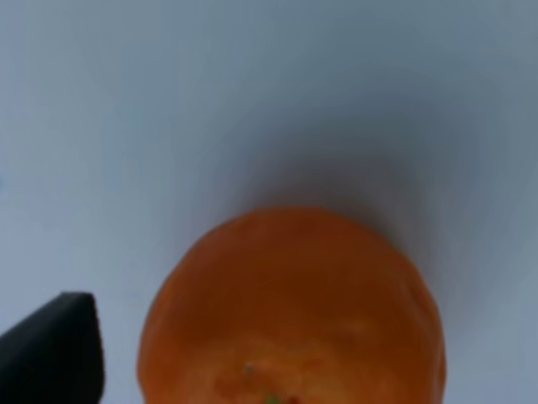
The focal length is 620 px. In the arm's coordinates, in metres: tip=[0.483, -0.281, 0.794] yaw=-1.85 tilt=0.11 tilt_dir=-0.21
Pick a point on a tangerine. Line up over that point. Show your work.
Tangerine: pixel (291, 311)
Where the gripper would land: (340, 286)
Gap right in the picture: about -0.010 m
Gap up in the picture: about -0.004 m
Picture right, in the arm's axes = (cos(yaw), sin(yaw)) = (cos(-1.85), sin(-1.85)) = (-0.276, -0.961)
Picture up, in the arm's axes = (-sin(yaw), cos(yaw)) = (0.961, -0.276)
Move = gap right * picture right + gap up * picture up = -0.010 * (-0.276, -0.961) + (-0.004) * (0.961, -0.276) = (-0.001, 0.011) m
New position = tip + move = (0.483, -0.281) + (-0.001, 0.011) = (0.482, -0.270) m
Length of the move = sqrt((-0.001)^2 + 0.011^2) = 0.011 m
Lined up already (within 0.02 m)? 0.011 < 0.02, so yes
